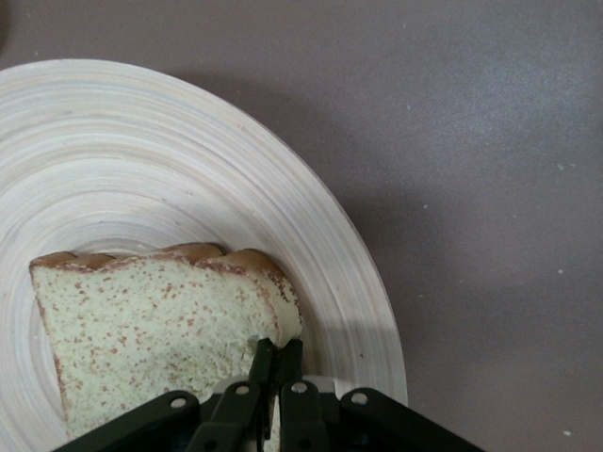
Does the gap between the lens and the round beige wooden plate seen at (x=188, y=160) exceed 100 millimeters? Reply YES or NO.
YES
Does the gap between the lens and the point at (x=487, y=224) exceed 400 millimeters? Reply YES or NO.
NO
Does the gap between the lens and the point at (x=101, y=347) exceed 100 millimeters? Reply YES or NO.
YES
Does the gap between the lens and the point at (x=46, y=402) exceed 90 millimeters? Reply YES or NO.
YES
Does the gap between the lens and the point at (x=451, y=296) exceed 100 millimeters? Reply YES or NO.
YES
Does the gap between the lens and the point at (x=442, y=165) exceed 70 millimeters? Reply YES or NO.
YES
